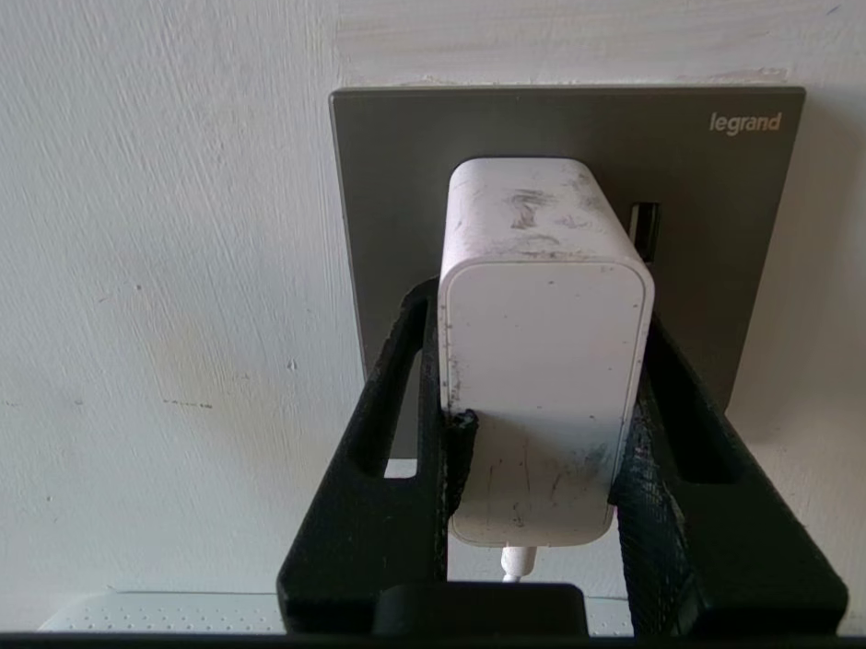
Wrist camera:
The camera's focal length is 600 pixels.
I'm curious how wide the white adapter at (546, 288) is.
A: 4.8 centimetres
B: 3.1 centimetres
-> B
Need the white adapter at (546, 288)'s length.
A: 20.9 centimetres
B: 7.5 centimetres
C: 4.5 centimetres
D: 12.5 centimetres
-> B
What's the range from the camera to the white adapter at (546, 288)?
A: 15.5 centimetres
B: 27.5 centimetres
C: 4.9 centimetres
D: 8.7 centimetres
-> D
